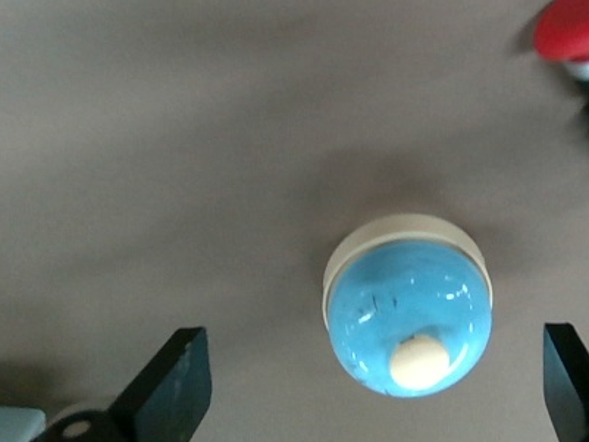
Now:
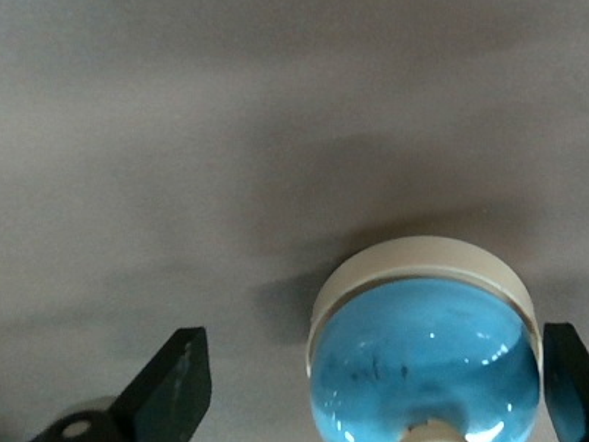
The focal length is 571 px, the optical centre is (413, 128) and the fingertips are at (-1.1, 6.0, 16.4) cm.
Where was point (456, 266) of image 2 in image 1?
[425, 231]
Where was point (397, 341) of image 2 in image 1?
[388, 286]
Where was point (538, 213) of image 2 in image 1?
[479, 189]
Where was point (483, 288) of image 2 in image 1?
[446, 246]
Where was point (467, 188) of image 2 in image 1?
[428, 175]
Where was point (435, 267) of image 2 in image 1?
[411, 233]
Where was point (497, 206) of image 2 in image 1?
[449, 187]
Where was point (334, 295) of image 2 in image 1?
[340, 261]
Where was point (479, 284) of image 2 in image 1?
[443, 243]
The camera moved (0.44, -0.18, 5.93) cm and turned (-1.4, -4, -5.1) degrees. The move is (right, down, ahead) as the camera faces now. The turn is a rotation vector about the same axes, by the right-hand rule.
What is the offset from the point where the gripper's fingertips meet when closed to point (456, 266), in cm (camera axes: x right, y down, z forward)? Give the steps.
In image 1: (425, 231)
Lens distortion: small
With the camera's turn undone = (425, 231) rotated by (1.4, 4, 5.1) degrees = (456, 219)
Parallax in y = 219 - 266 = -47 px
Pixels from centre = 219 - 128 = 91 px
Depth = (focal length * move down - pixels from centre * move ahead) / parallax = (571 * (-0.18) - 91 * 5.93) / (-47) = (-102.78 - 539.63) / (-47) = -642.41 / (-47) = 13.7 cm
Right of the camera = (x - centre x) * depth / focal length = (456 - 413) * 13.7 / 571 = 1.0 cm
Down from the camera = (y - centre y) * depth / focal length = (266 - 128) * 13.7 / 571 = 3.3 cm
Offset = (right, down, depth) - fingertips = (1.0, 3.3, 13.7) - (-1.1, 6.0, 16.4) = (2.1, -2.7, -2.7) cm
Between the fingers? no
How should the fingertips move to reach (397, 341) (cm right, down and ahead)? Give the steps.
In image 1: (388, 286)
Lens distortion: small
With the camera's turn undone = (388, 286) rotated by (1.4, 4, 5.1) degrees = (415, 270)
Parallax in y = 270 - 341 = -71 px
Pixels from centre = 270 - 128 = 142 px
Depth = (focal length * move down - pixels from centre * move ahead) / parallax = (571 * (-0.18) - 142 * 5.93) / (-71) = (-102.78 - 842.06) / (-71) = -944.84 / (-71) = 13.3 cm
Right of the camera = (x - centre x) * depth / focal length = (397 - 413) * 13.3 / 571 = -0.4 cm
Down from the camera = (y - centre y) * depth / focal length = (341 - 128) * 13.3 / 571 = 5.0 cm
Offset = (right, down, depth) - fingertips = (-0.4, 5.0, 13.3) - (-1.1, 6.0, 16.4) = (0.7, -1.0, -3.1) cm
Between the fingers? maybe
